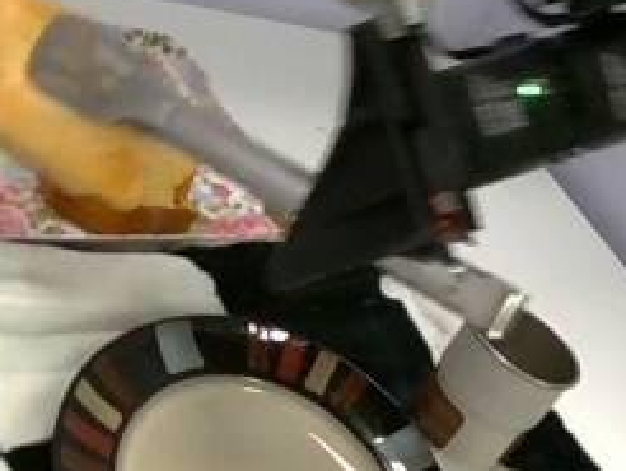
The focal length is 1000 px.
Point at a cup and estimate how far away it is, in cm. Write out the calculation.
Position in the image: (492, 390)
Endpoints: (448, 346), (533, 427)
Span in pixels = √((533 - 448)² + (427 - 346)²) = 117 px
Real span ≈ 6.9 cm
Distance = focal length × real span / span in pixels = 1000 × 6.9 / 117 = 59.0 cm
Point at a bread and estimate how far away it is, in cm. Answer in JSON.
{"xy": [113, 179], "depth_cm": 51.7}
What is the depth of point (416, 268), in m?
0.481
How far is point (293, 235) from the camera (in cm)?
44.5
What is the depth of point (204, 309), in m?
0.553
